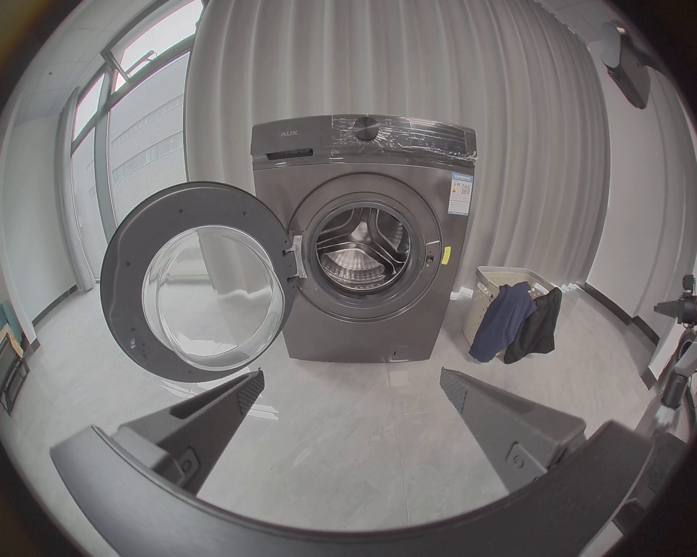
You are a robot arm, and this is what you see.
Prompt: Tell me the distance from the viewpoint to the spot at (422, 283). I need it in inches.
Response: 21.9 inches

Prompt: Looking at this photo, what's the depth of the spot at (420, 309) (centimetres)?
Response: 59.6 centimetres

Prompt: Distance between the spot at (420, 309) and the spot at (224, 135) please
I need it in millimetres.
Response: 1244 millimetres

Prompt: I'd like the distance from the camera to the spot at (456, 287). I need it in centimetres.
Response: 116.8 centimetres

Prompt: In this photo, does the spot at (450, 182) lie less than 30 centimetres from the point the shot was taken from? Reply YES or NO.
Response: NO

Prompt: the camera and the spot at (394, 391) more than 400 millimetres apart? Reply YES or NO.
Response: YES

